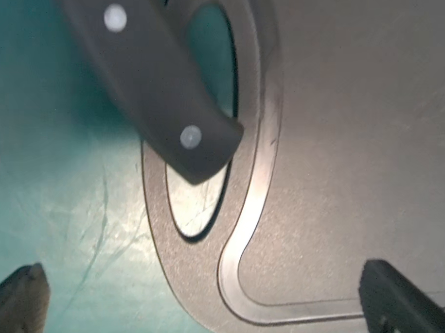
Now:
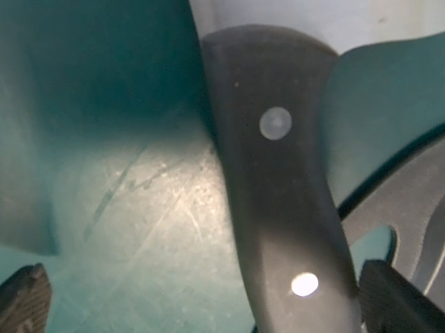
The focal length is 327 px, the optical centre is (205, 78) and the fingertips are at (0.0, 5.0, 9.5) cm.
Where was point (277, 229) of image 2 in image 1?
out of view
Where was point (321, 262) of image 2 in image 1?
out of view
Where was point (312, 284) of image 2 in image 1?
[121, 16]
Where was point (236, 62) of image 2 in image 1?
out of view
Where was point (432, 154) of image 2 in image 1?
out of view
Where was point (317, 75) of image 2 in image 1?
out of view
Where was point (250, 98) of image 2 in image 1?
out of view
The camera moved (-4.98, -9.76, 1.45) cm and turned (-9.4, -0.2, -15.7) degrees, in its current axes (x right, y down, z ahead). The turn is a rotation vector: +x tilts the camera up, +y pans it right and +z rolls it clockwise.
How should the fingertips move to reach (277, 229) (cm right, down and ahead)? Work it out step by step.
Match in image 1: out of view, so can't triangulate
Depth by eye ~ 8.5 cm
Right of the camera ~ 1.9 cm
Down from the camera ~ 3.7 cm
From the fingertips = (right, down, depth) - fingertips = (1.9, 3.7, 8.5) - (0.0, 5.0, 9.5) = (1.9, -1.3, -1.0) cm
Between the fingers? maybe
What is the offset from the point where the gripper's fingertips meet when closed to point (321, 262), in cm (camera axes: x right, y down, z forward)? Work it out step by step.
Match in image 1: out of view, so can't triangulate
Depth by eye ~ 8.8 cm
Right of the camera ~ 3.1 cm
Down from the camera ~ 4.6 cm
From the fingertips = (right, down, depth) - fingertips = (3.1, 4.6, 8.8) - (0.0, 5.0, 9.5) = (3.1, -0.4, -0.7) cm
Between the fingers? maybe
